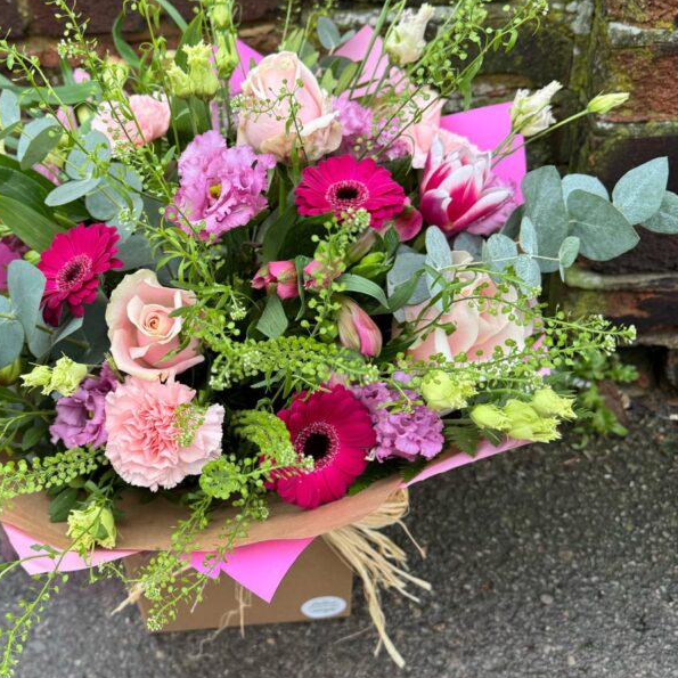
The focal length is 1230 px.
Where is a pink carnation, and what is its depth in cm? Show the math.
Position in the image: (160, 433)
Opposite edges: (105, 418), (221, 449)
Size in the image = √((221 − 105)² + (449 − 418)²) = 120 px
True size ≈ 7.8 cm
Depth = focal length × true size ÷ size in the image = 1230 × 7.8 ÷ 120 = 80.0 cm
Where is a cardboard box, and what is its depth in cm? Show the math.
Position in the image: (288, 604)
Opposite edges: (143, 613), (350, 583)
Size in the image = √((350 − 143)² + (613 − 583)²) = 209 px
True size ≈ 17.5 cm
Depth = focal length × true size ÷ size in the image = 1230 × 17.5 ÷ 209 = 103.0 cm
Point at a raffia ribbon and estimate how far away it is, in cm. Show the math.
Position in the image: (378, 561)
Opposite edges: (374, 513), (399, 666)
Size in the image = √((399 − 374)² + (666 − 513)²) = 155 px
True size ≈ 12.3 cm
Depth = focal length × true size ÷ size in the image = 1230 × 12.3 ÷ 155 = 97.6 cm
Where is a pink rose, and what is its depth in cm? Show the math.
Position in the image: (467, 320)
Opposite edges: (410, 348), (515, 300)
Size in the image = √((515 − 410)² + (348 − 300)²) = 115 px
True size ≈ 7.7 cm
Depth = focal length × true size ÷ size in the image = 1230 × 7.7 ÷ 115 = 82.4 cm
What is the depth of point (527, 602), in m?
1.058
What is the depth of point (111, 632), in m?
1.089
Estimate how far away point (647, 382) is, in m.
1.228
